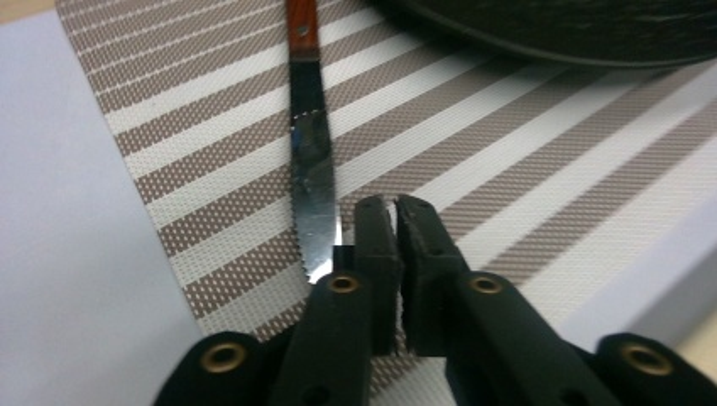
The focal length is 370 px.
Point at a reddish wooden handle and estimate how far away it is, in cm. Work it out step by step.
Position in the image: (301, 17)
Edge pixels: (287, 30), (316, 28)
Span in pixels = √((316 − 287)² + (30 − 28)²) = 29 px
True span ≈ 1.2 cm
Distance from the camera = focal length × true span ÷ span in pixels = 370 × 1.2 ÷ 29 = 15.3 cm
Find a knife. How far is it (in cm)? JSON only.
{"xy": [317, 222], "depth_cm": 11.9}
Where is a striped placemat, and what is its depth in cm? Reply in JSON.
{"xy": [557, 156], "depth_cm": 13.8}
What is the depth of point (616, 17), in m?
0.158
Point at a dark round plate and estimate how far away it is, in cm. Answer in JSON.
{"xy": [594, 32], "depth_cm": 14.9}
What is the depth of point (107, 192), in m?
0.125
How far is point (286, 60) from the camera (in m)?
0.156
